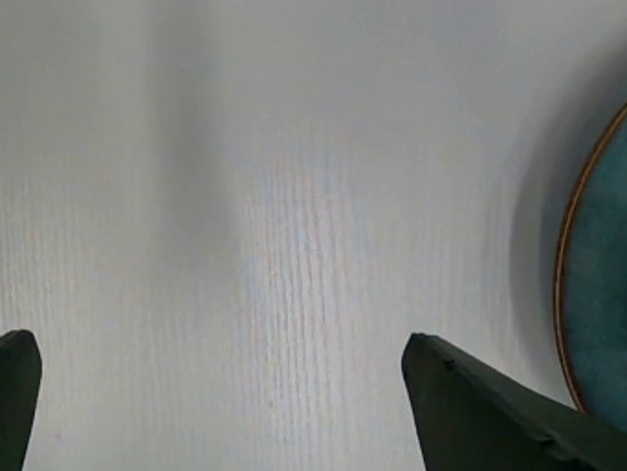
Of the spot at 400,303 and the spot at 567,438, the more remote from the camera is the spot at 400,303.
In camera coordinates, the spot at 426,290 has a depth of 31.3 centimetres.
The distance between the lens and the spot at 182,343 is 29.5 centimetres.
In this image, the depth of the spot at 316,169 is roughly 29.8 centimetres.
